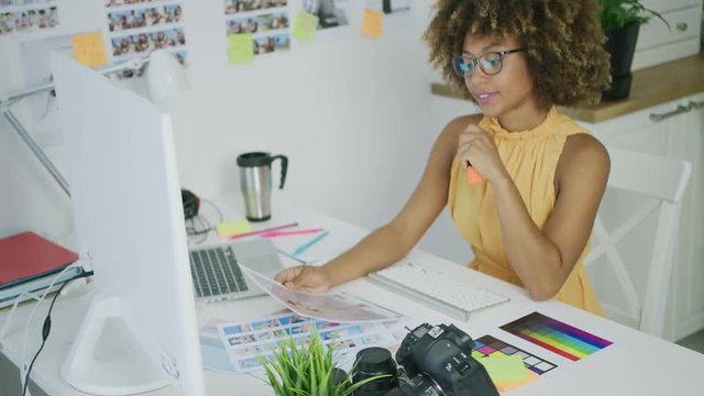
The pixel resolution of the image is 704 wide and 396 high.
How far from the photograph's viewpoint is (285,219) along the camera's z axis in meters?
2.24

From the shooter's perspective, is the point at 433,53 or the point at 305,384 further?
the point at 433,53

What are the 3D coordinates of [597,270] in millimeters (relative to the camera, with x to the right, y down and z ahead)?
(735, 215, 2646)

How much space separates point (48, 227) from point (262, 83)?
68 centimetres

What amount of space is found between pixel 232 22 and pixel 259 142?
1.12 ft

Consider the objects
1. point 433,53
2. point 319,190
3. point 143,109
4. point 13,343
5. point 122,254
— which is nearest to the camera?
point 143,109

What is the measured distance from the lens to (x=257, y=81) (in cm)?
242

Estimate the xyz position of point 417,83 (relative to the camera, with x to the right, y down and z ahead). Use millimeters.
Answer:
(205, -360, 2773)

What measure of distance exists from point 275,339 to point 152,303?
39 cm

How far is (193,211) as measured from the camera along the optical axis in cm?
222

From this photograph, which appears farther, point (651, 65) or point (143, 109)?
point (651, 65)

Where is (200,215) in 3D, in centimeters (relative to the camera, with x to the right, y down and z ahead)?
(-39, 4, 227)

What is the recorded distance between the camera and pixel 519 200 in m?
1.76

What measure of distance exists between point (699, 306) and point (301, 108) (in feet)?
4.82

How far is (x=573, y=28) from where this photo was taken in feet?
6.13

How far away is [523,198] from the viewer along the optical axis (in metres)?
1.91

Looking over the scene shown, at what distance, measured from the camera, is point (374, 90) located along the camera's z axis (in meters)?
2.68

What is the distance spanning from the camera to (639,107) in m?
2.53

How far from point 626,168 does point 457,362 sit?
102cm

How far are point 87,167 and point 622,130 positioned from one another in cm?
164

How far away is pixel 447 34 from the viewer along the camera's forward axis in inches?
77.7

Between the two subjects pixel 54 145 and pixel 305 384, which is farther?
pixel 54 145

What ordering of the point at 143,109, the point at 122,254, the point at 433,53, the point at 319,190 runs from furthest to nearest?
the point at 319,190
the point at 433,53
the point at 122,254
the point at 143,109
